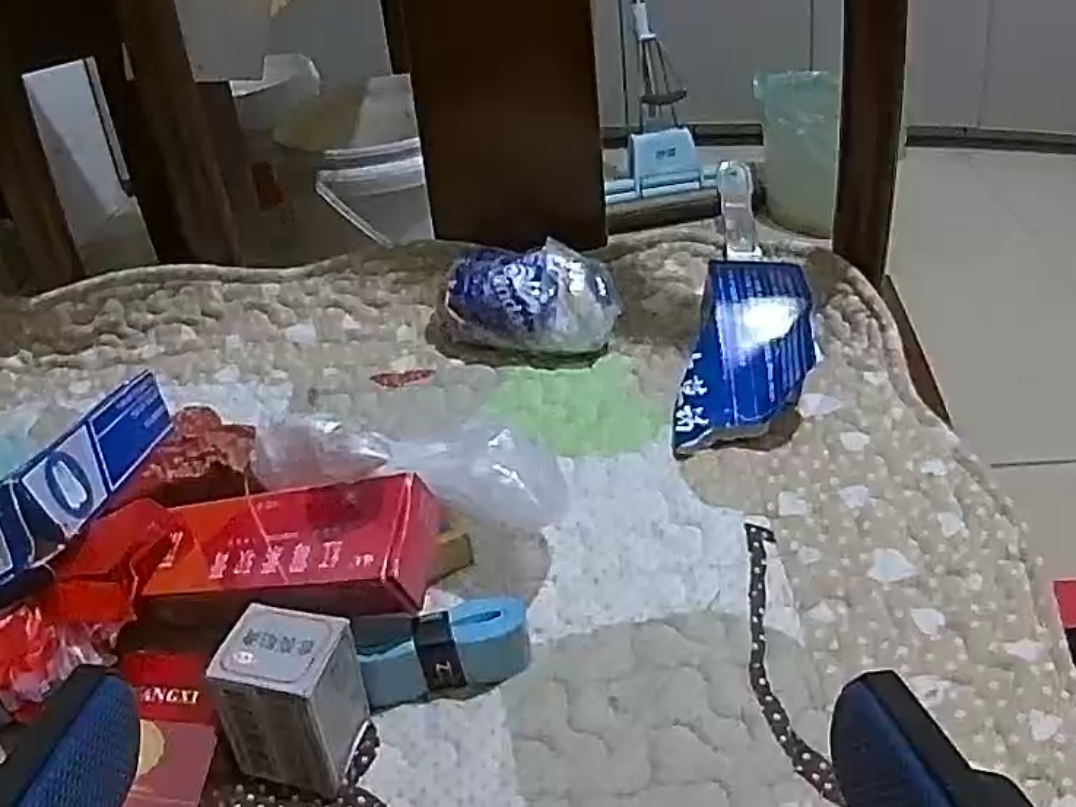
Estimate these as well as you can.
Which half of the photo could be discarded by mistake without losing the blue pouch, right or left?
Left.

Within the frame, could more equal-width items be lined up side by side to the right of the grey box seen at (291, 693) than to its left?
Yes.

